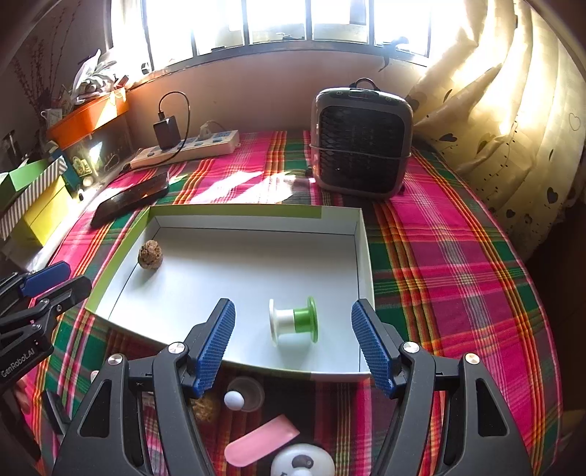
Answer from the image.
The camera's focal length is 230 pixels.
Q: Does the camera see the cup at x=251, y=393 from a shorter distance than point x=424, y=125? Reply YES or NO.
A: YES
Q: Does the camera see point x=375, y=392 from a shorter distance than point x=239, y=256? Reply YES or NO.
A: YES
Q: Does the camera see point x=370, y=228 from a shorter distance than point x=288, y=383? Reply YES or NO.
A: NO
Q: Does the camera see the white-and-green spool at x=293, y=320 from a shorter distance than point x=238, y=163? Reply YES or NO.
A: YES
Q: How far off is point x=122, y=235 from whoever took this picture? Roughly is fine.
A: 0.25 metres
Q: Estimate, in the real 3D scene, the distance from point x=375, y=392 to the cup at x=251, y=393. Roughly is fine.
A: 0.08 metres
